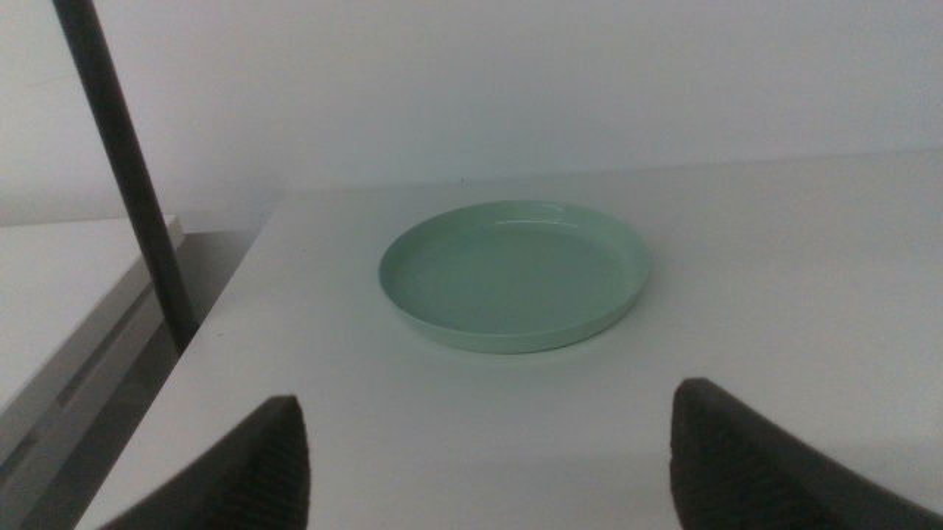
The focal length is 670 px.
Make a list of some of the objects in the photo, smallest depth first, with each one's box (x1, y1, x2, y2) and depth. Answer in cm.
black pole: [53, 0, 199, 353], 36.4 cm
green round plate: [379, 200, 650, 353], 48.4 cm

